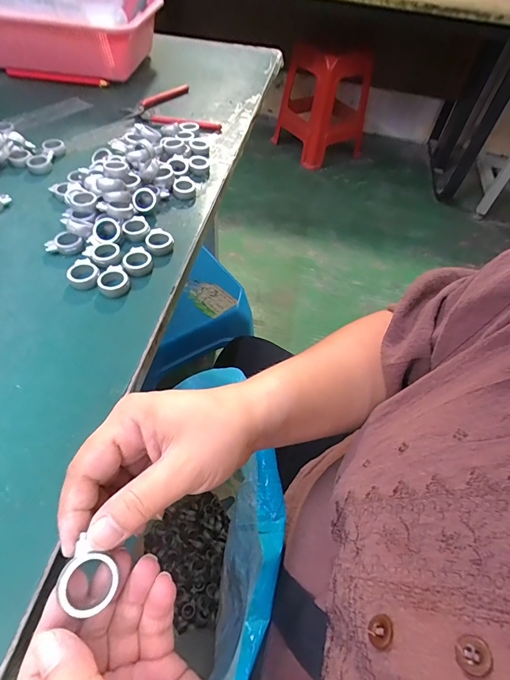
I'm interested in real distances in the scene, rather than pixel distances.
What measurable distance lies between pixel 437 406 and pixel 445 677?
0.12 meters

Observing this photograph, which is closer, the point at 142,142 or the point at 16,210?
the point at 16,210

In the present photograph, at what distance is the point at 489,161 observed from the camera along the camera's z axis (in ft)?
6.31

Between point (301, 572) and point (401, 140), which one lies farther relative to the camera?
point (401, 140)

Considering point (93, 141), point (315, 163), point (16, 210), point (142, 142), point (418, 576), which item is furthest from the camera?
point (315, 163)

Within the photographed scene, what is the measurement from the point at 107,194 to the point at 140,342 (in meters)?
0.17

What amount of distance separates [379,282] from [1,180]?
4.153 feet

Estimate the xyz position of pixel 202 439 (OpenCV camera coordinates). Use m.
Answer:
(-0.028, 0.052, 0.192)

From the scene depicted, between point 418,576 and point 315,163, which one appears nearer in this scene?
point 418,576

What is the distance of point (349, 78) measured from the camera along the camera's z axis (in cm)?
168.8

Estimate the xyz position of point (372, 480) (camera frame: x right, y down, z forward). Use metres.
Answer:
(0.070, 0.084, 0.221)

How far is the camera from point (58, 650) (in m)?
0.15

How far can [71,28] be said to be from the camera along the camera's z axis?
0.52m

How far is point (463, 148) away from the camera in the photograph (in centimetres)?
233.8

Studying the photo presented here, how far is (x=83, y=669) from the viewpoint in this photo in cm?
15.0

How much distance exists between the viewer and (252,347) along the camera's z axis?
606mm

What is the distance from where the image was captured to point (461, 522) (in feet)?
0.56

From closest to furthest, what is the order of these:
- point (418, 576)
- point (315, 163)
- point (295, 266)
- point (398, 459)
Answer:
point (418, 576), point (398, 459), point (295, 266), point (315, 163)

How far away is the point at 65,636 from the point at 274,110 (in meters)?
2.27

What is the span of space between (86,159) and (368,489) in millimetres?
469

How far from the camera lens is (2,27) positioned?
530mm

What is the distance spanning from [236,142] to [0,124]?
0.989 feet

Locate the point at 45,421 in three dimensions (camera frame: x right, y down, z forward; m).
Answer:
(-0.142, 0.055, 0.248)
